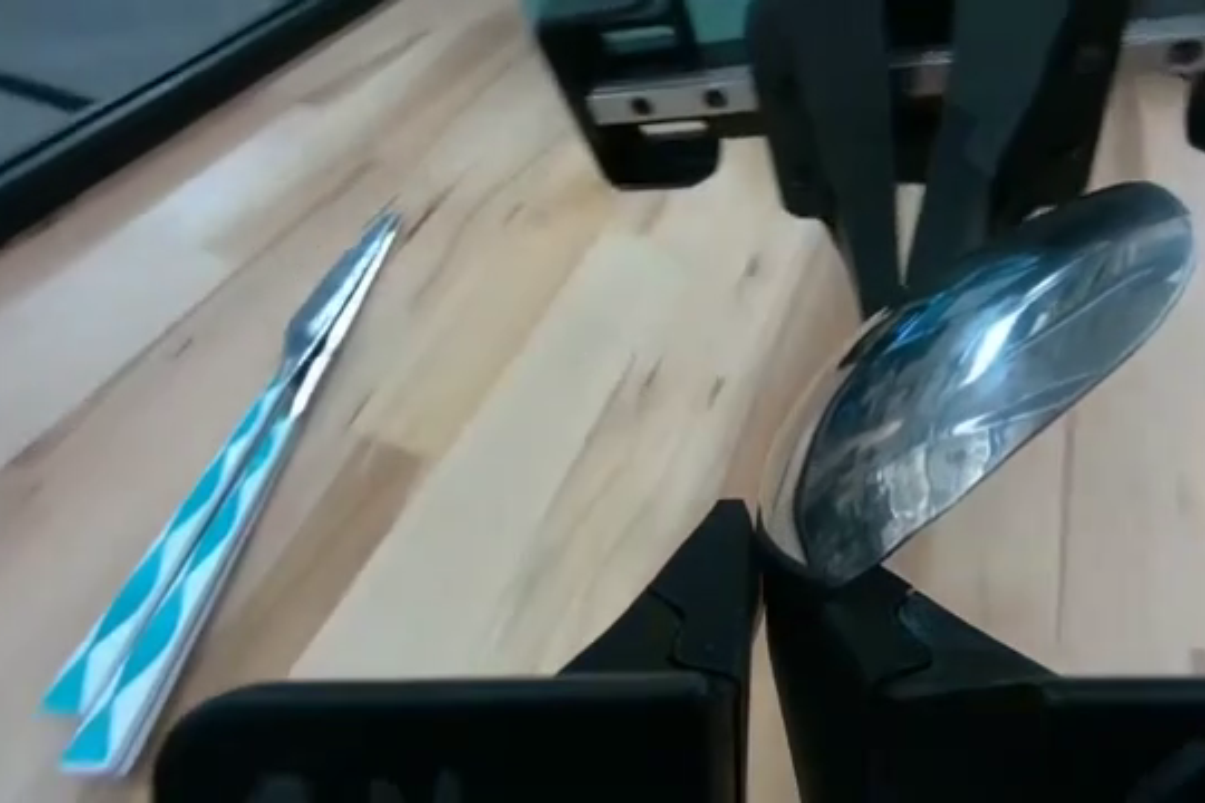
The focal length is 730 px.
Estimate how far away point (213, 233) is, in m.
0.322
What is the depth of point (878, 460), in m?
0.078
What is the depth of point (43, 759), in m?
0.191
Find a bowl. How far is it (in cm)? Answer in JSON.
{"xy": [828, 565], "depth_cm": 7.7}
